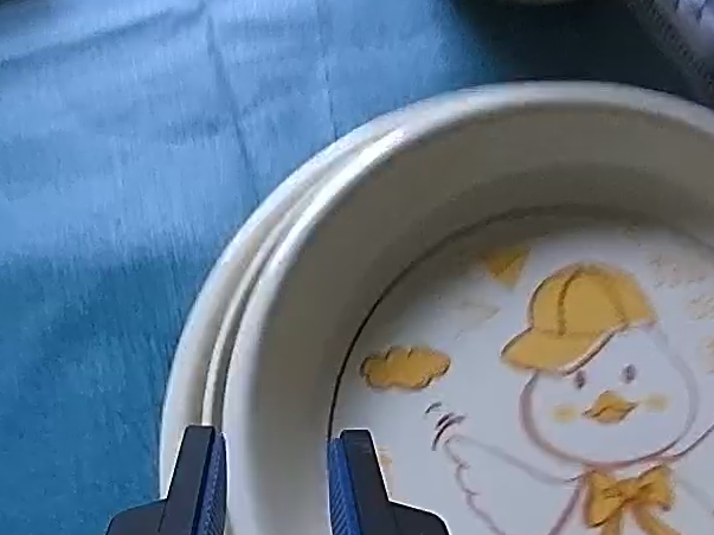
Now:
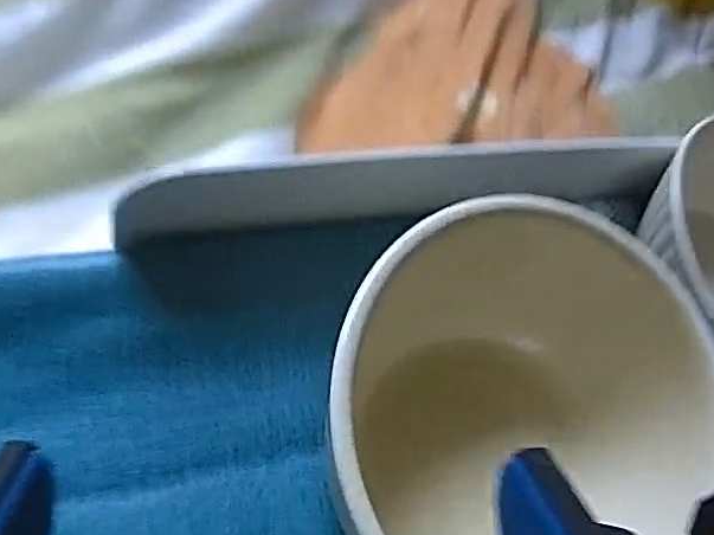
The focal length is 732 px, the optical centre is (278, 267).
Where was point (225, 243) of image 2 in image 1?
out of view
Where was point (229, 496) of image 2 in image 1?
out of view
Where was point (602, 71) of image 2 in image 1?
out of view
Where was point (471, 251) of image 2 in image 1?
out of view
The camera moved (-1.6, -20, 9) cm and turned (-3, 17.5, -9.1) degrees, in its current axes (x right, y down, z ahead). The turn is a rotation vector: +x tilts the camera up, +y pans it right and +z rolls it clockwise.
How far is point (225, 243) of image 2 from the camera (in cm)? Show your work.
In image 1: out of view, so can't triangulate
Estimated depth ~ 21.5 cm
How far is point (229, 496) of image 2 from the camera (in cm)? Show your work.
In image 1: out of view, so can't triangulate
Estimated depth ~ 19.0 cm
